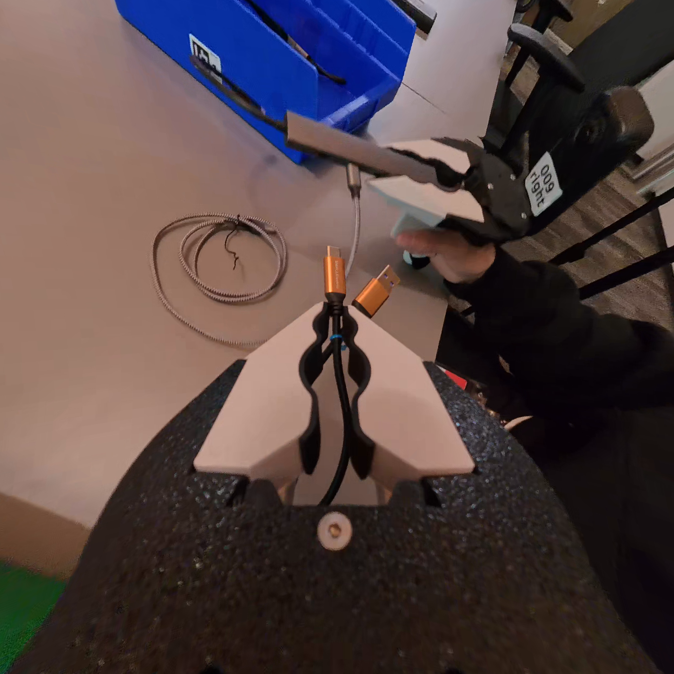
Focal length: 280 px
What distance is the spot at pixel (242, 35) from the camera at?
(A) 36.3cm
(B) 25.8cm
B
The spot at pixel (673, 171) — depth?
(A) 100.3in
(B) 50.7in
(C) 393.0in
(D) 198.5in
A
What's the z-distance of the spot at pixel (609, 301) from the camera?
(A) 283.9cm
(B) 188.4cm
B
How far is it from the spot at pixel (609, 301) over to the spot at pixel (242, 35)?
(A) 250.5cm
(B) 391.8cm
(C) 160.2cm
A
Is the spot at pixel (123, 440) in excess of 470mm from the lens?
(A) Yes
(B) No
B
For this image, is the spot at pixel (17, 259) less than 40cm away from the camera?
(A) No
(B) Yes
B
